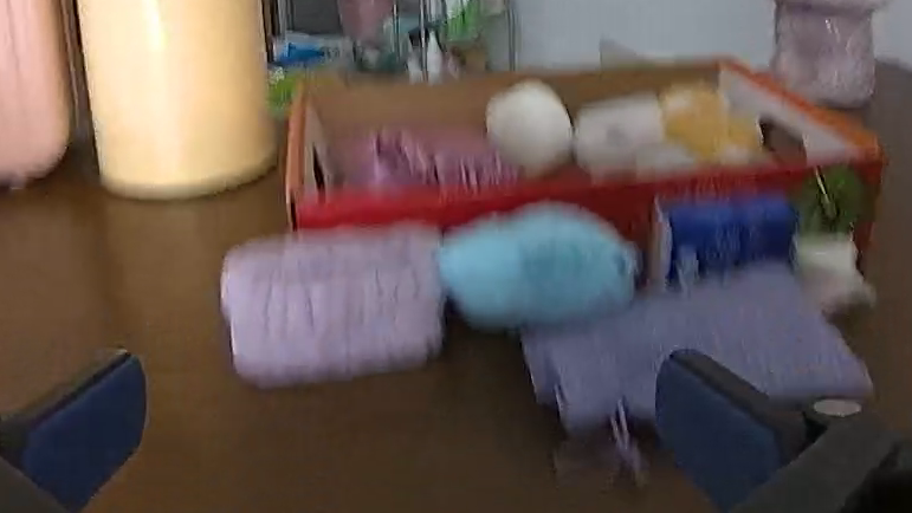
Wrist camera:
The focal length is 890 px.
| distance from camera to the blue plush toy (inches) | 14.4 |
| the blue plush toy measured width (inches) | 2.0 |
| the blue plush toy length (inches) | 3.3 |
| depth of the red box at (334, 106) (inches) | 25.0 |
